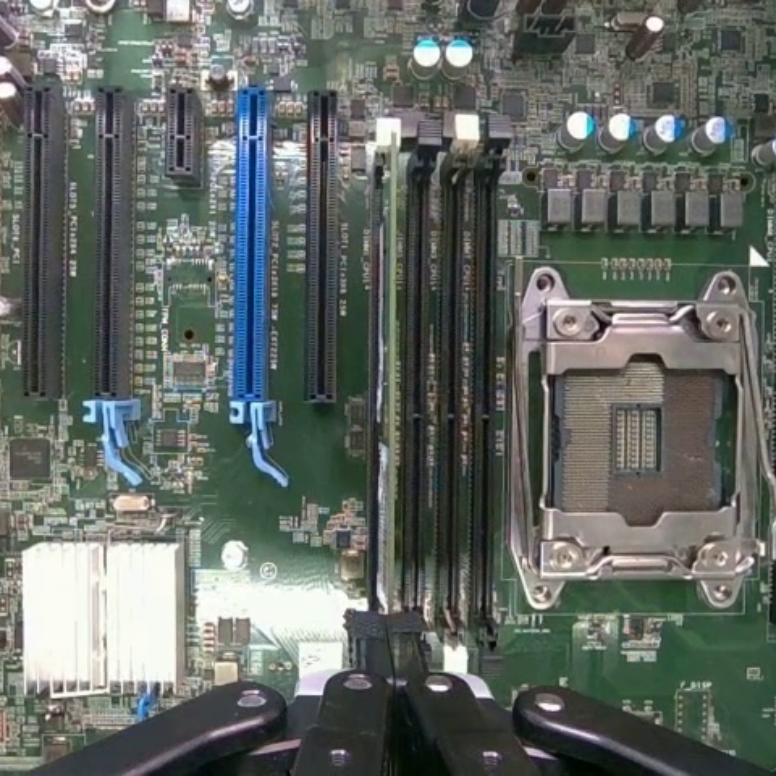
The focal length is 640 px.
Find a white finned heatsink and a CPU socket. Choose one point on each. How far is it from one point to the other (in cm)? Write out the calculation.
White finned heatsink: pixel (104, 607), depth ≈ 18.2 cm
CPU socket: pixel (642, 453), depth ≈ 19.1 cm
Offset across the image ≈ 16.4 cm
Depth offset = 19.1 - 18.2 = 0.9 cm
Straight-line distance = sqrt(offset across the image^2 + depth offset^2) = sqrt(16.4^2 + 0.9^2) = 16.4 cm
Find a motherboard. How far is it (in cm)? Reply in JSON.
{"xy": [295, 314], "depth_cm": 19.1}
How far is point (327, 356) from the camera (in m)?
0.188
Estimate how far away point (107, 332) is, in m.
0.184
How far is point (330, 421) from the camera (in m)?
0.191
